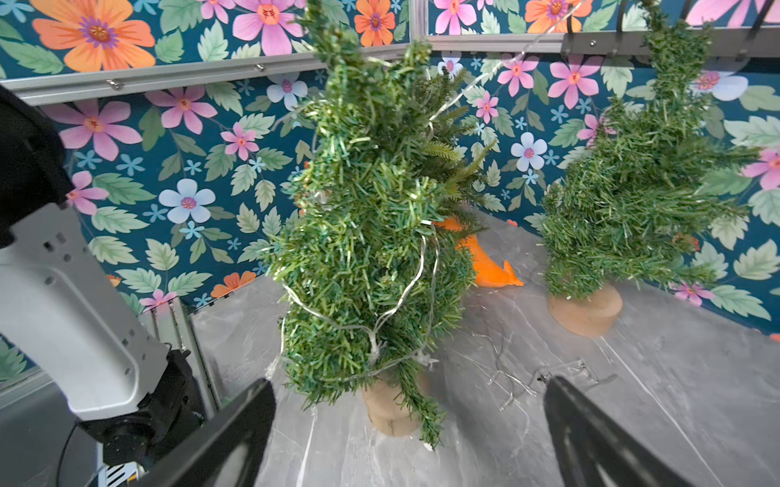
Report fingertip-to-tree near [629, 207] range. Answer in mm.
Answer: The tree near [629, 207] is 350 millimetres away.
